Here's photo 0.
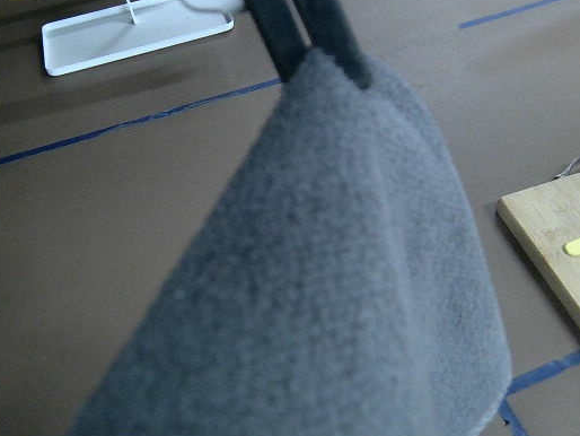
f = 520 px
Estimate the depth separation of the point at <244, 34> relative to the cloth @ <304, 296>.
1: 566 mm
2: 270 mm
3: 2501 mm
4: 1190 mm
1
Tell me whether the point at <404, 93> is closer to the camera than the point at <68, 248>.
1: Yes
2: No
1
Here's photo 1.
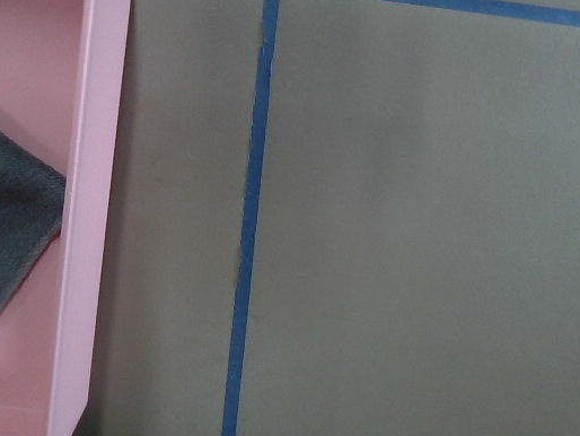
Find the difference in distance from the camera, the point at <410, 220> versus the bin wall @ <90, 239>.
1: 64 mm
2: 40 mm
1
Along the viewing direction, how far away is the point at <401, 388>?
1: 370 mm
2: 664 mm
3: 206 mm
1
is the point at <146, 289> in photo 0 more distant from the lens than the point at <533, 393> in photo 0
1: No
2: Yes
2
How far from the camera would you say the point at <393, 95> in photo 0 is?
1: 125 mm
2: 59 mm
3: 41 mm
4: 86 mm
1
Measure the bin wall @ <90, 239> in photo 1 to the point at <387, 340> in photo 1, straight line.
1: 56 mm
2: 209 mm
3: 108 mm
2
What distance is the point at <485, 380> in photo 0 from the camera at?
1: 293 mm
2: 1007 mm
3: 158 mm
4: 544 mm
3
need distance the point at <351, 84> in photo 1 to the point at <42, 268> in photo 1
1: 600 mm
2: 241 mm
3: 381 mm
2
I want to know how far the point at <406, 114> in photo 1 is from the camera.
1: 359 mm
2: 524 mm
1
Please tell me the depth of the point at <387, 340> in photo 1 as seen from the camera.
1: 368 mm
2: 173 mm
1
